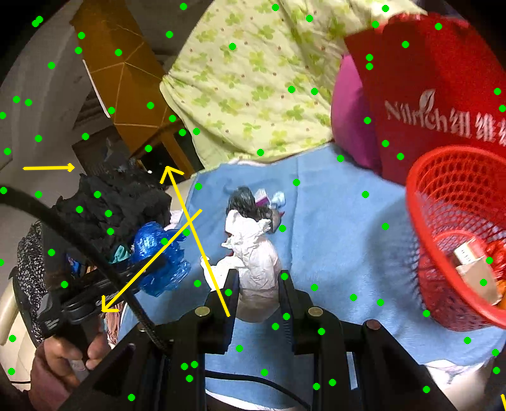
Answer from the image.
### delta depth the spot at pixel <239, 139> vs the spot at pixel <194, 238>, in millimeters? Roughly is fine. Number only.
353

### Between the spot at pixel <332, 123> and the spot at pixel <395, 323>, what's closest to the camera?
spot at pixel <395, 323>

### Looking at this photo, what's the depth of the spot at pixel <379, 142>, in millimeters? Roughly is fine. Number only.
322

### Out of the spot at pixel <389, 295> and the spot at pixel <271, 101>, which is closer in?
spot at pixel <389, 295>

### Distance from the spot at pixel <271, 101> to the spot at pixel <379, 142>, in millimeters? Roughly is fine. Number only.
770

